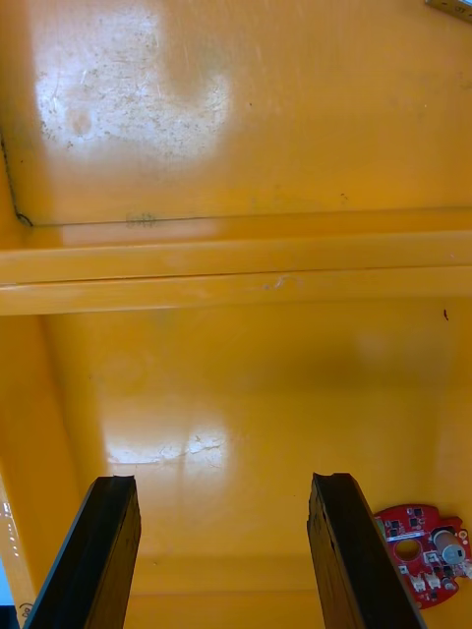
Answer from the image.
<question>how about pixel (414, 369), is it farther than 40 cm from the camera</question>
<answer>no</answer>
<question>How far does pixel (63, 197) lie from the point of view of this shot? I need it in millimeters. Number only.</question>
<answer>227</answer>
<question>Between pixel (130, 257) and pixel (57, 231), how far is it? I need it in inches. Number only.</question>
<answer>3.3</answer>
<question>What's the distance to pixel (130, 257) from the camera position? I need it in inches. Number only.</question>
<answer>6.8</answer>
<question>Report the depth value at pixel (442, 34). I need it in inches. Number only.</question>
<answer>7.8</answer>
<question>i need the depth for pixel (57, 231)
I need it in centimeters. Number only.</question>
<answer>22.8</answer>
